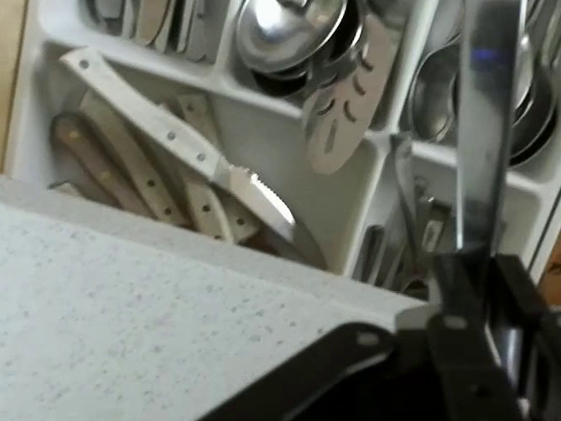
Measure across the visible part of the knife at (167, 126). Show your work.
True size ≈ 22.2 cm
Opposite edges: (79, 49), (325, 264)
Apparent size = sqrt((325 - 79)^2 + (264 - 49)^2) = 327 px
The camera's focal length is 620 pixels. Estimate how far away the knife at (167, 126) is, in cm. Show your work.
Distance = focal length * true size / apparent size = 620 * 22.2 / 327 = 42.1 cm
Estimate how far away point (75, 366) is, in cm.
33.7
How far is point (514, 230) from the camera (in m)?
0.445
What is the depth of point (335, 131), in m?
0.412
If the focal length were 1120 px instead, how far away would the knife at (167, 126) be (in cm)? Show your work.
Distance = focal length * true size / apparent size = 1120 * 22.2 / 327 = 76.0 cm
